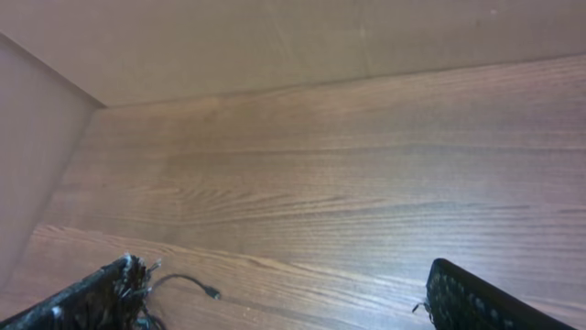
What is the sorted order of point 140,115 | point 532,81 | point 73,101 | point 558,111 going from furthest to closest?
point 73,101
point 140,115
point 532,81
point 558,111

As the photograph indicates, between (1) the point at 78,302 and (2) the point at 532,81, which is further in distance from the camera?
(2) the point at 532,81

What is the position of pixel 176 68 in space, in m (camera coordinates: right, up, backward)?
(-0.270, 0.225, -0.699)

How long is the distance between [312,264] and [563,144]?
0.412 metres

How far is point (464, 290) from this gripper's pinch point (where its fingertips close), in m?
0.049

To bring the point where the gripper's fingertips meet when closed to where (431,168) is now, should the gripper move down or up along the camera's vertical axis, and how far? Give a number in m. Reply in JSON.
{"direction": "up", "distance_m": 0.027}

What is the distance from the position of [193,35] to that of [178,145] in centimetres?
27.1

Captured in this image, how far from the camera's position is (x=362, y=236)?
0.476 m

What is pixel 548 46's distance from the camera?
46.9cm

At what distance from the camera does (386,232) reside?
46.6cm

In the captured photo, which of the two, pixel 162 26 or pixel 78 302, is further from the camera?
pixel 162 26

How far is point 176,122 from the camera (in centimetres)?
77.9

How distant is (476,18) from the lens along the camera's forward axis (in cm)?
45.1

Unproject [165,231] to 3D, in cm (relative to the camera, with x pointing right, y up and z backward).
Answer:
(-26.8, -14.5, -63.4)

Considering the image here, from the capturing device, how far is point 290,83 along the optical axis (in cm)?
67.2

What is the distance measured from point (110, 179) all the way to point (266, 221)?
0.494 meters

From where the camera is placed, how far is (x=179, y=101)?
0.816m

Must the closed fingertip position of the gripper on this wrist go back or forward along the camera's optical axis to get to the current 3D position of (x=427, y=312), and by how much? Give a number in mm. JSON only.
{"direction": "forward", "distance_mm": 307}

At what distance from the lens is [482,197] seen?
43.5 cm

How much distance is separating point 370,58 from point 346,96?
0.284 ft

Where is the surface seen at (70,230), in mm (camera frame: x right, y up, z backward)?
(-564, -172, -753)

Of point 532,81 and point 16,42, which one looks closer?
point 532,81

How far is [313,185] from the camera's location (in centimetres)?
54.9

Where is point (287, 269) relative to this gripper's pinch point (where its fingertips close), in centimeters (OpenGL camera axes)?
(-0.5, -14.4, -40.4)

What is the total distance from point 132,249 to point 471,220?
65.5 centimetres

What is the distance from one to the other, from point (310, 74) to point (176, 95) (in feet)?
1.298

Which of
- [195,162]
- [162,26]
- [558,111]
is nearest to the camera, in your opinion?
[558,111]
